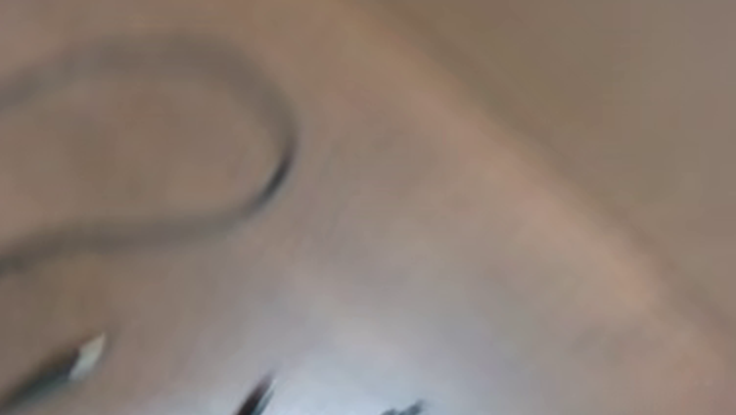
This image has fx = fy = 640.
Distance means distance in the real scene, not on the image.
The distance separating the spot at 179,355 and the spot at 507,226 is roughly 8.5 inches.
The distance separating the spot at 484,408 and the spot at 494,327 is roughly 1.9 inches.
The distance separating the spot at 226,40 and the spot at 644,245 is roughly 11.7 inches.
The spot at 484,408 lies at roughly 14.7 inches from the camera.
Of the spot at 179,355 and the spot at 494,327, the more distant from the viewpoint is the spot at 494,327.
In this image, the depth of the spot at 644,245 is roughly 16.7 inches.
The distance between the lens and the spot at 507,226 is 16.2 inches.
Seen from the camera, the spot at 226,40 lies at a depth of 14.8 inches.
